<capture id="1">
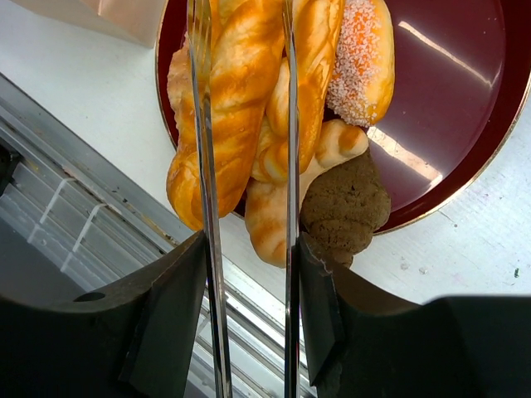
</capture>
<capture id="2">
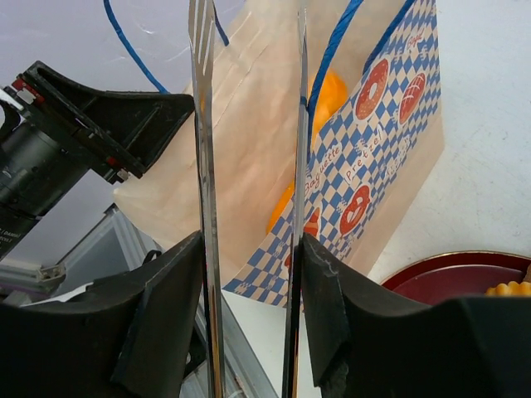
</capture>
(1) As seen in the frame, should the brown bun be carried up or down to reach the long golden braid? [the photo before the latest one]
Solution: Up.
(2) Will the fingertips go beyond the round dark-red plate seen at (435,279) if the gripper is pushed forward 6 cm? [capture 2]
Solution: Nope.
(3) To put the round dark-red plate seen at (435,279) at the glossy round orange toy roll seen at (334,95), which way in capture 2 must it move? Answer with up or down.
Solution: Up.
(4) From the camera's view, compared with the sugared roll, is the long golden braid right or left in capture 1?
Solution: Left.
